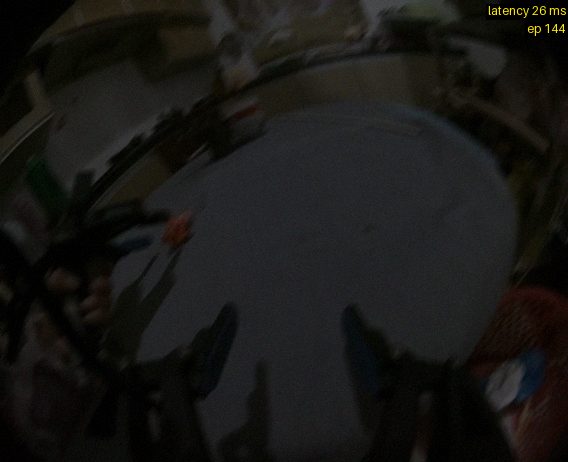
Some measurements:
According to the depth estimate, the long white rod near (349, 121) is 41.0 cm from the camera.
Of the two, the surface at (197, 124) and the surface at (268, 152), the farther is the surface at (197, 124).
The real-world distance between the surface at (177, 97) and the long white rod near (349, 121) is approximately 177.8 cm.
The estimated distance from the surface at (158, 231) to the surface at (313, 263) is 34.4 cm.
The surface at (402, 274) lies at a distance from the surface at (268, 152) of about 38.0 cm.
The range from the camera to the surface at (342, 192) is 24.8 cm.
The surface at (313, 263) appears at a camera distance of 19.5 cm.
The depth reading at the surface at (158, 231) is 38.4 cm.
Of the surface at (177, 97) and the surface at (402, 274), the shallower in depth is the surface at (402, 274).
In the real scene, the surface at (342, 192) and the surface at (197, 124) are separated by 49.4 cm, point to point.
